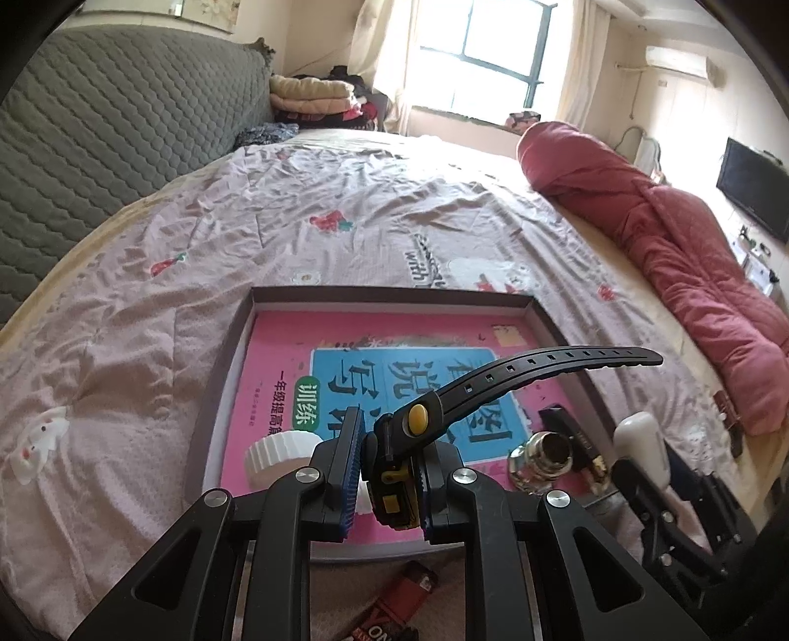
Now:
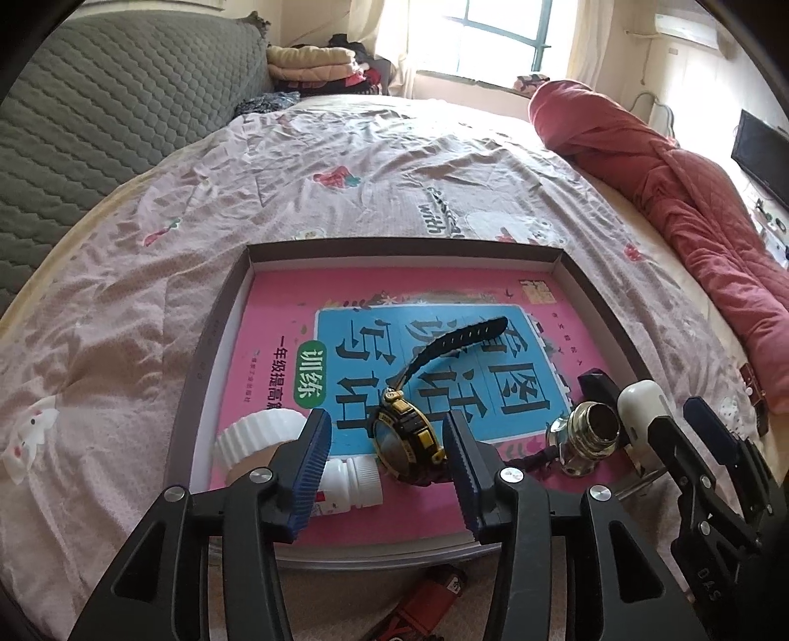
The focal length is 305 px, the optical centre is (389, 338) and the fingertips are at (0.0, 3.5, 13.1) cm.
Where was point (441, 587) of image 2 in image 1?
[415, 584]
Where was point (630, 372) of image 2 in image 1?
[590, 407]
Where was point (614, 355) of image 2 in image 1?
[576, 392]
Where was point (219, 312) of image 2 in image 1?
[228, 347]
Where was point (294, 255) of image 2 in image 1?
[292, 299]
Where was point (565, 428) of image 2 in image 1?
[523, 453]
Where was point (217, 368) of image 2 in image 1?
[226, 395]
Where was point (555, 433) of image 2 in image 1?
[514, 458]
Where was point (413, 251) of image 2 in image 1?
[398, 299]
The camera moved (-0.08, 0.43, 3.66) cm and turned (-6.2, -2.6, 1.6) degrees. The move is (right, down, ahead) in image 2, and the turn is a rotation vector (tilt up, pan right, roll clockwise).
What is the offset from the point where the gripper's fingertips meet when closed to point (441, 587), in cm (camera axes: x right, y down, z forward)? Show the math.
Same point in image 1: (415, 584)
Lens distortion: large, but it has little effect on this depth
Corrected for the turn = (415, 584) rotated by (6.2, 2.6, -1.6) degrees = (432, 534)
Parallax in y = 534 - 587 = -53 px
Pixels from centre = 534 - 338 = 196 px
Depth = (focal length * move down - pixels from centre * move ahead) / parallax = (305 * 0.43 - 196 * 3.66) / (-53) = (131.15 - 717.36) / (-53) = -586.21 / (-53) = 11.1 cm
Right of the camera ~ 2.6 cm
Down from the camera ~ 12.3 cm
From the fingertips = (right, down, depth) - fingertips = (2.6, 12.3, 11.1) - (0.0, 3.5, 13.1) = (2.6, 8.8, -2.0) cm
Between the fingers? no
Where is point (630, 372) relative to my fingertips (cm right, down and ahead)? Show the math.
Same point in image 1: (590, 407)
Lens distortion: too large to triangulate
Depth by eye ~ 18.2 cm
Right of the camera ~ 18.9 cm
Down from the camera ~ 2.6 cm
From the fingertips = (right, down, depth) - fingertips = (18.9, 2.6, 18.2) - (0.0, 3.5, 13.1) = (18.9, -0.9, 5.1) cm
Between the fingers? no
